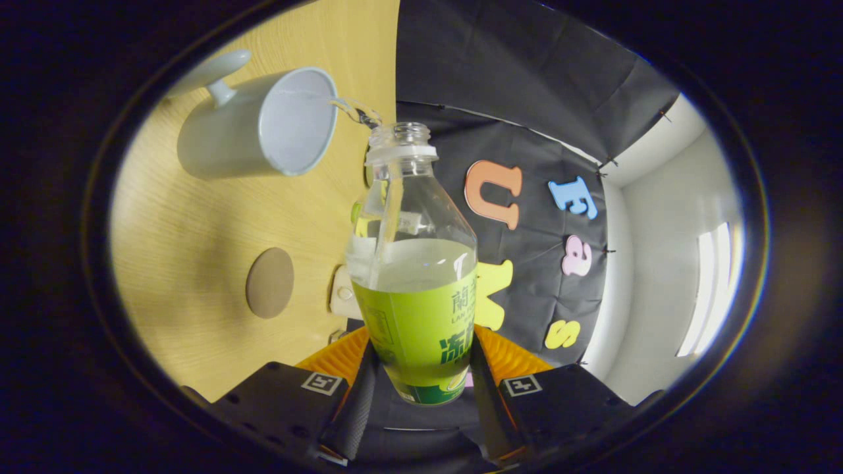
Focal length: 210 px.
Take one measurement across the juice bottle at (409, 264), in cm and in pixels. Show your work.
True span ≈ 5.7 cm
Edges: (347, 264), (476, 264)
Span in the image = 476 - 347 = 129 px
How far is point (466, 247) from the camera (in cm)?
9.0
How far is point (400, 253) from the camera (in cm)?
8.3
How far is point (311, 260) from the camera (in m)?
0.33
